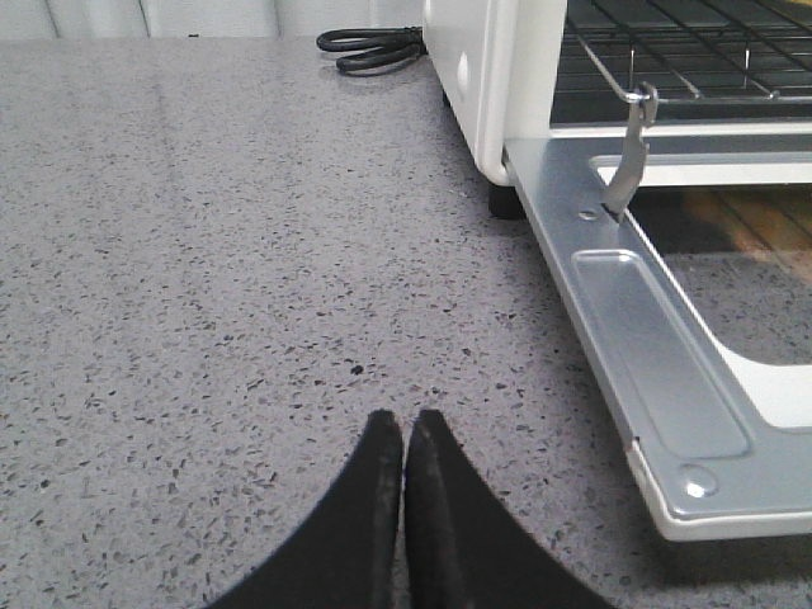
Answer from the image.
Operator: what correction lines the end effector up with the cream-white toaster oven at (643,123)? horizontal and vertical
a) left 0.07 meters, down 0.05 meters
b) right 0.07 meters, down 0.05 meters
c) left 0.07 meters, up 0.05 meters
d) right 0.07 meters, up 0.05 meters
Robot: d
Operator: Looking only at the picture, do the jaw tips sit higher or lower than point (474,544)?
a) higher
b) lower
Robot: a
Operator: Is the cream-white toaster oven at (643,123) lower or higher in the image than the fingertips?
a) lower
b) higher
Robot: b
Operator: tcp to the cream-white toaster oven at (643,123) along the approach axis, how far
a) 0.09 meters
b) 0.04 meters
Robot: a
